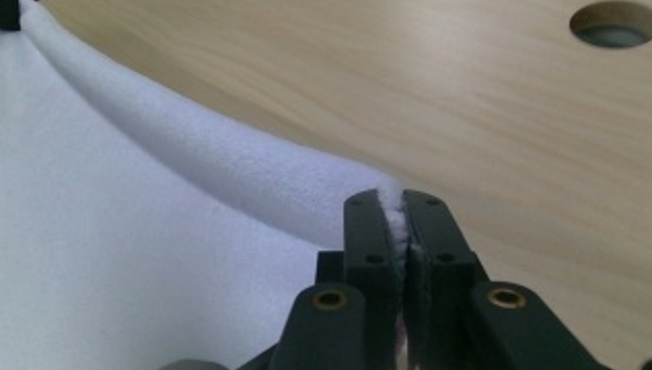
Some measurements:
sensor-to-towel @ <103, 286> distance: 20.8cm.
camera depth of the spot at <381, 77>: 29.7cm.
the spot at <346, 342>-the spot at <194, 97> closer to camera: The spot at <346, 342>.
true distance the towel @ <103, 286> to the spot at <194, 97>: 17.1cm.
closer: the spot at <11, 360> or the spot at <221, 64>: The spot at <11, 360>.
